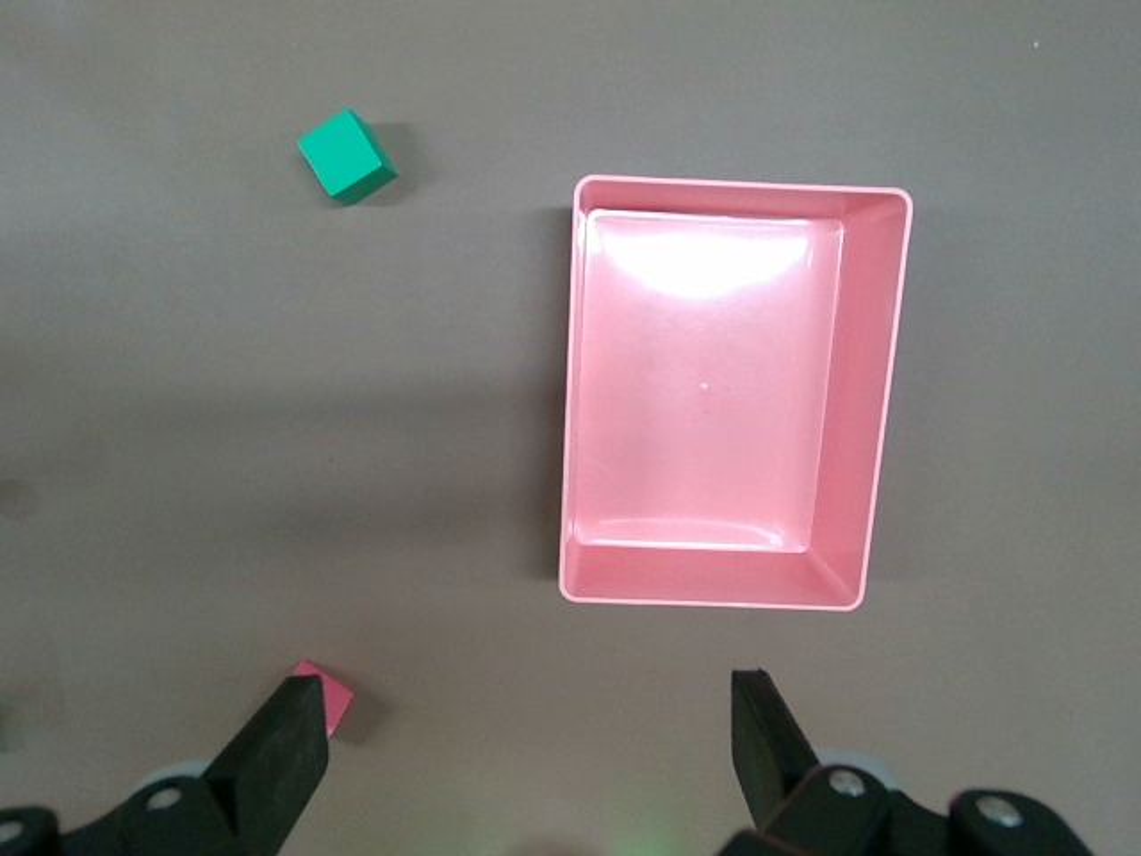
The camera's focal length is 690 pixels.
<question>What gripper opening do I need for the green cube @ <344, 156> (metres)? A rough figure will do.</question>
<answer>0.05m</answer>
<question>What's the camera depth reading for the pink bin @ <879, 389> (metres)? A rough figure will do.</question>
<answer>0.52m</answer>
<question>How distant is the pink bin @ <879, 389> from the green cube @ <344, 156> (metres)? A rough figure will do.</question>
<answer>0.44m</answer>
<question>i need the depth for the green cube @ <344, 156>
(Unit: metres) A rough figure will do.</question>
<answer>0.52m</answer>
